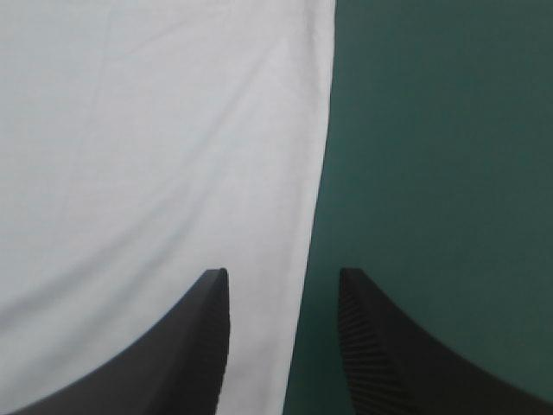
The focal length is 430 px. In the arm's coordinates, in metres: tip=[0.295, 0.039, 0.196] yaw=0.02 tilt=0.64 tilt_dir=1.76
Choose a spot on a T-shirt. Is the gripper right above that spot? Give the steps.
T-shirt: pixel (148, 148)
Spot straight below the gripper: (303, 302)
Error right in the picture: about -0.097 m
Error up in the picture: about 0.092 m
Picture right, in the arm's axes = (cos(yaw), sin(yaw)) = (cos(0.02), sin(0.02)) = (1.000, 0.020)
Picture up, in the arm's axes = (-sin(yaw), cos(yaw)) = (-0.020, 1.000)
Move = error right * picture right + error up * picture up = -0.097 * (1.000, 0.020) + 0.092 * (-0.020, 1.000) = (-0.099, 0.090) m
Target = tip + move = (0.295, 0.039) + (-0.099, 0.090) = (0.196, 0.129) m
Length of the move = sqrt((-0.099)^2 + 0.090^2) = 0.134 m
Lined up (within 0.02 m)? 0.134 >= 0.02, so no
